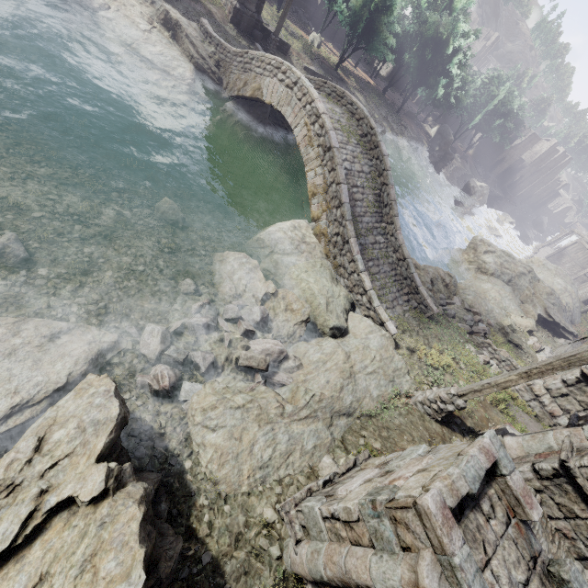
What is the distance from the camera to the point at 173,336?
7816 mm

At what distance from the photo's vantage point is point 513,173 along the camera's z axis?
6906 centimetres

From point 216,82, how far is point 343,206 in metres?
11.0

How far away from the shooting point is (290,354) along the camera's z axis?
8.71m

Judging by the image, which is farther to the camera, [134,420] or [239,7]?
[239,7]

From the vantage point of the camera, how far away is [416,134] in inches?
1732

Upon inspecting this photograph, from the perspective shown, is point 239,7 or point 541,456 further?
point 239,7

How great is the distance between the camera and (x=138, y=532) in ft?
11.0

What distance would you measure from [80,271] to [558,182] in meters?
105

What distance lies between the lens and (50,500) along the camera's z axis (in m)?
3.50

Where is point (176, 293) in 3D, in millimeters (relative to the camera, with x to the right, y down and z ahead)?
(-3539, -14, 8883)

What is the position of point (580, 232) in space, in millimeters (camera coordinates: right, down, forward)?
(52231, -11150, 53656)

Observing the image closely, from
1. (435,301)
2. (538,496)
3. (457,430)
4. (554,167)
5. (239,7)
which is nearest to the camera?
(538,496)

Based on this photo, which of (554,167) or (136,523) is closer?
(136,523)

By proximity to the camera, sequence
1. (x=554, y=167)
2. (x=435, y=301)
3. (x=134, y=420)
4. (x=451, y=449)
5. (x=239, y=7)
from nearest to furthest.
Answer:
(x=451, y=449) → (x=134, y=420) → (x=435, y=301) → (x=239, y=7) → (x=554, y=167)

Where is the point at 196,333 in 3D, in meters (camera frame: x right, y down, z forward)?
(-2.66, 1.09, 7.99)

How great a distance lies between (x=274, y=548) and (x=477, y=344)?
1218 centimetres

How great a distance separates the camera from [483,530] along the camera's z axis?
376 cm

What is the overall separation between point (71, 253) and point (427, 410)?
36.8 feet

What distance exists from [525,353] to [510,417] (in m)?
6.68

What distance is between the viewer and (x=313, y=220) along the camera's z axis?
42.3 feet

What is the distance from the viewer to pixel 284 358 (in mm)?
8625

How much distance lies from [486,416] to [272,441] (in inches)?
307
